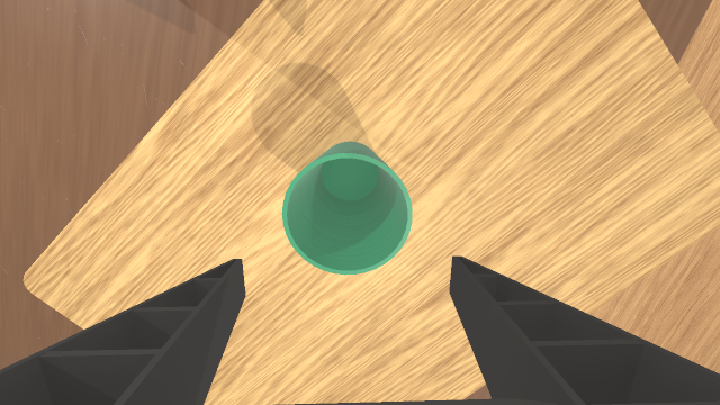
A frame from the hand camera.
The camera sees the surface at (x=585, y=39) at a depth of 303 millimeters.
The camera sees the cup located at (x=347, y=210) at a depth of 323 millimeters.
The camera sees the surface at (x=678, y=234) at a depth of 361 millimeters.
